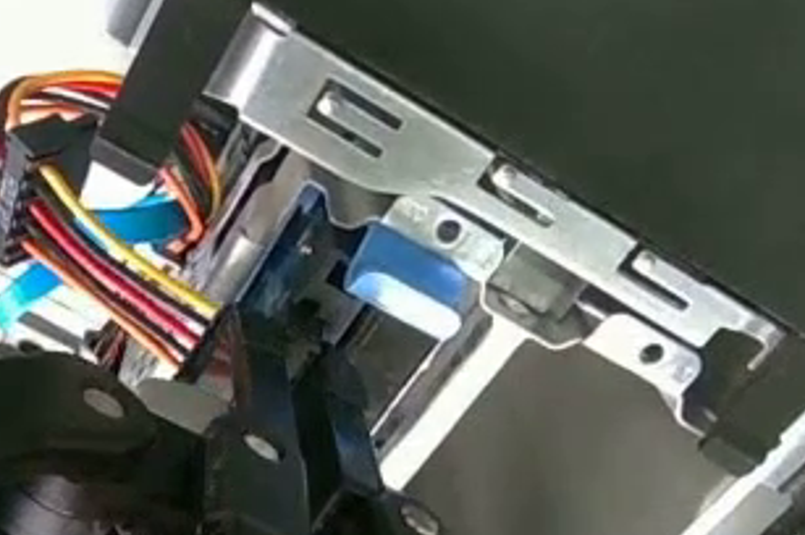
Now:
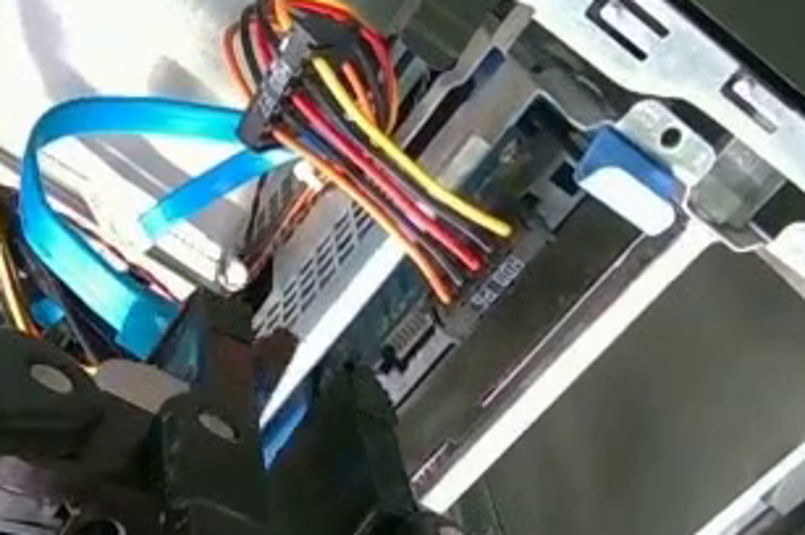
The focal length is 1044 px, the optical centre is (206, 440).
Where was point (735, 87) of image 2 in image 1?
[494, 179]
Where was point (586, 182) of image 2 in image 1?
[354, 286]
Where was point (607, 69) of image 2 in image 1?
[337, 167]
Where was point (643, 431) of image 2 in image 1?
[542, 508]
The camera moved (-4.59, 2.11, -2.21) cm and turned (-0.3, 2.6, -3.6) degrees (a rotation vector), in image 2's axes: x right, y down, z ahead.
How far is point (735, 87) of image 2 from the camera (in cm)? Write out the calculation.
In image 1: (494, 179)
Lens distortion: small
Without the rotation = (494, 179) rotated by (0.3, -2.6, 3.6) degrees = (460, 193)
Parallax in x = 460 − 735 = -275 px
Pixels from centre = 460 − 206 = 254 px
Depth = (focal length × move right − pixels from centre × move ahead) ÷ parallax = (1044 × (-4.59) − 254 × (-2.21)) ÷ (-275) = (-4791.96 − (-561.34)) ÷ (-275) = -4230.62 ÷ (-275) = 15.4 cm
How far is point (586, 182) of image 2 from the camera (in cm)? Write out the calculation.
In image 1: (354, 286)
Lens distortion: small
Without the rotation = (354, 286) rotated by (0.3, -2.6, 3.6) degrees = (316, 289)
Parallax in x = 316 − 586 = -270 px
Pixels from centre = 316 − 206 = 110 px
Depth = (focal length × move right − pixels from centre × move ahead) ÷ parallax = (1044 × (-4.59) − 110 × (-2.21)) ÷ (-270) = (-4791.96 − (-243.1)) ÷ (-270) = -4548.86 ÷ (-270) = 16.8 cm
